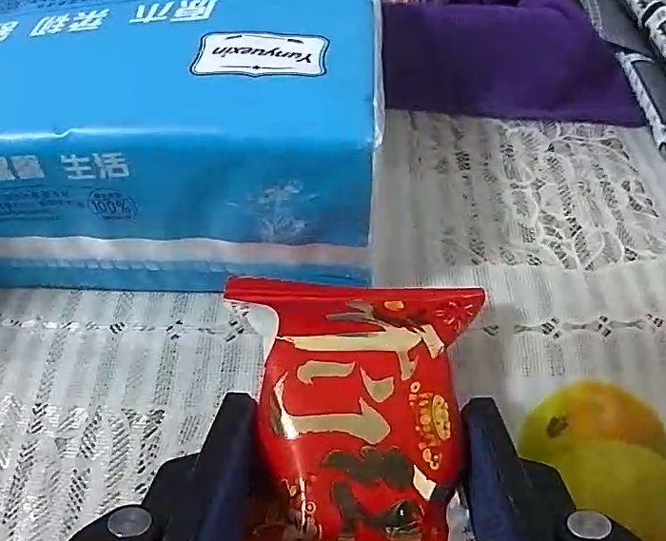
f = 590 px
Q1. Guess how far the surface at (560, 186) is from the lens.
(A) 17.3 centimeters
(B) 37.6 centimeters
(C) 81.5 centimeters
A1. (A)

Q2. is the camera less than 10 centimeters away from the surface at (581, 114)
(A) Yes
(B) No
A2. (B)

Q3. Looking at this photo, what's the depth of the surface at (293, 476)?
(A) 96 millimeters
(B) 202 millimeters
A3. (A)

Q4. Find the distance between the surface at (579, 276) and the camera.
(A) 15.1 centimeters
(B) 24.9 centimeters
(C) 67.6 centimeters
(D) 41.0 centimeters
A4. (A)

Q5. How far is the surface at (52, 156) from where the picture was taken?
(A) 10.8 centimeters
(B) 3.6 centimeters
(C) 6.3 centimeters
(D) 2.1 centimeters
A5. (A)

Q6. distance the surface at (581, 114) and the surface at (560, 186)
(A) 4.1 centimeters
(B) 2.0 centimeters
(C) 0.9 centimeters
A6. (A)

